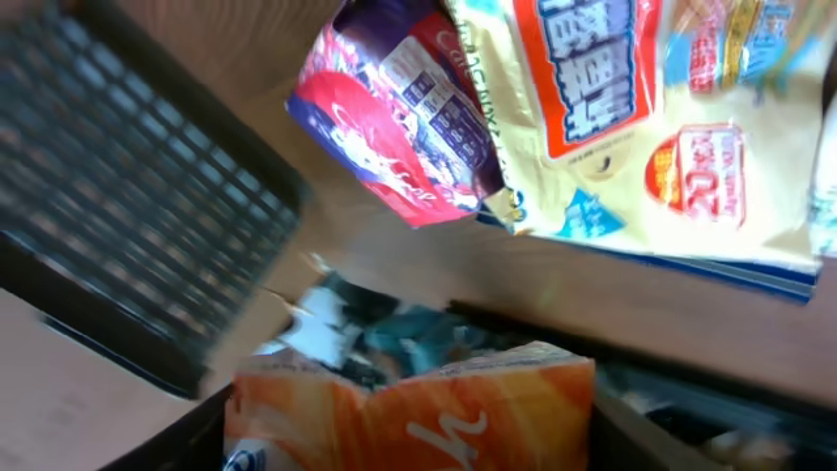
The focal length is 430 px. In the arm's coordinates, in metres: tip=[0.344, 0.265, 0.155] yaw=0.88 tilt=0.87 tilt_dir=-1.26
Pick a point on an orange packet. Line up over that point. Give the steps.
Orange packet: pixel (419, 394)
Spot straight below the gripper: (619, 54)
Error right in the image ≈ 0.003 m
Error up in the image ≈ 0.022 m, after correcting for the viewing angle (in raw pixels, the point is below the landing spot)
Image right, in the arm's axes = (cos(yaw), sin(yaw)) = (cos(0.88), sin(0.88)) = (0.637, 0.771)
Image up, in the arm's axes = (-sin(yaw), cos(yaw)) = (-0.771, 0.637)
Move = error right × image right + error up × image up = 0.003 × (0.637, 0.771) + 0.022 × (-0.771, 0.637) = (-0.015, 0.016) m
Target = tip + move = (0.344, 0.265) + (-0.015, 0.016) = (0.329, 0.281) m
Distance to move = √((-0.015)² + 0.016²) = 0.022 m
Already lined up (within 0.02 m)? 0.022 ≥ 0.02, so no
